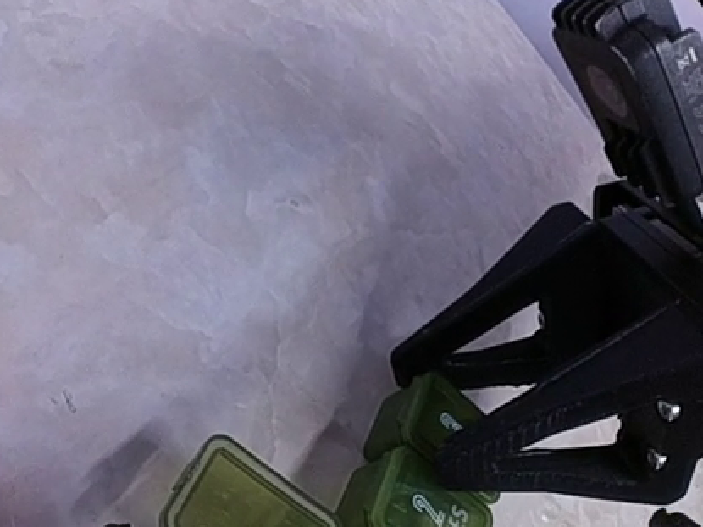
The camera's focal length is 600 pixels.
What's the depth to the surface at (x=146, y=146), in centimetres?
Estimated at 17.8 centimetres.
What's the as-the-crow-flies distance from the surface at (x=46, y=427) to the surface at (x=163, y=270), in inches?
Just about 2.2 inches.
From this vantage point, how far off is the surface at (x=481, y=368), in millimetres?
Roughly 193 millimetres.
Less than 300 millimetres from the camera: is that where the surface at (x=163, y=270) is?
yes
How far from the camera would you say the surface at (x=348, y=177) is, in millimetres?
About 239 millimetres.
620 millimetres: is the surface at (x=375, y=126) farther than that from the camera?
no
